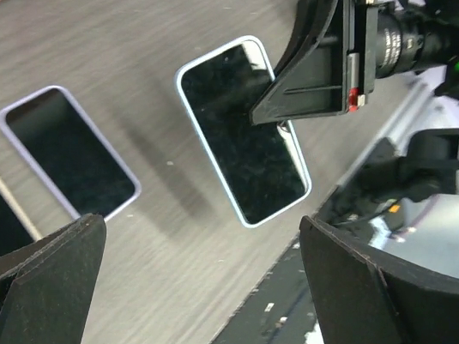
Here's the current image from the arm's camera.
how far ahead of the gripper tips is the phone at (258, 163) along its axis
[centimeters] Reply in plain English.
The phone at (258, 163) lies ahead of the gripper tips, along the gripper axis, by 12.8 centimeters.
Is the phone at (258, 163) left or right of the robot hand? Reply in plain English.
Relative to the end effector, the phone at (258, 163) falls on the right.
